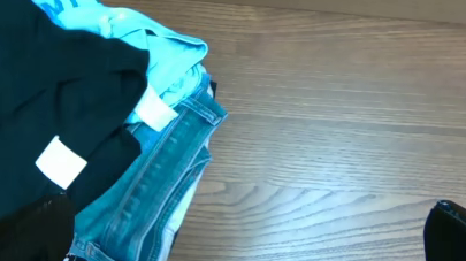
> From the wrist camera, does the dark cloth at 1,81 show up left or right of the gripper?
Looks like left.
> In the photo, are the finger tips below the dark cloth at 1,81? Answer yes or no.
Yes.
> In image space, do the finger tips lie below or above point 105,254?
In the photo, the finger tips are above point 105,254.
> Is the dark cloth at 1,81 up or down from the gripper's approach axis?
It's down in the gripper's frame.
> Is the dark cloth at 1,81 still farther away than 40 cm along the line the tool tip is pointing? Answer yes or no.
No
